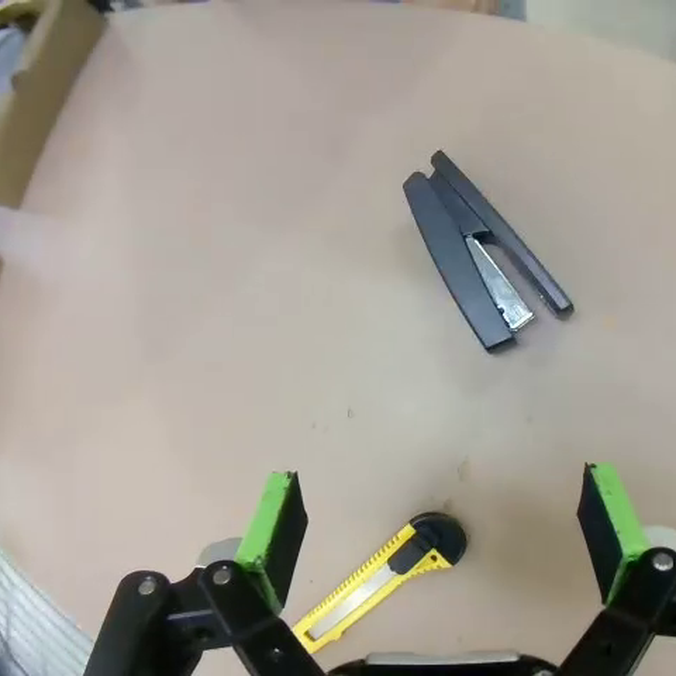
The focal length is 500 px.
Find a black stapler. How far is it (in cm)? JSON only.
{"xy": [459, 221], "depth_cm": 28.2}
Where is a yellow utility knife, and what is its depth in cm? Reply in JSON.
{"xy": [431, 542], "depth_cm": 28.1}
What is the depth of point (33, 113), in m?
0.382
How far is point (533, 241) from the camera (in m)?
0.300
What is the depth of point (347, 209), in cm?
32.9
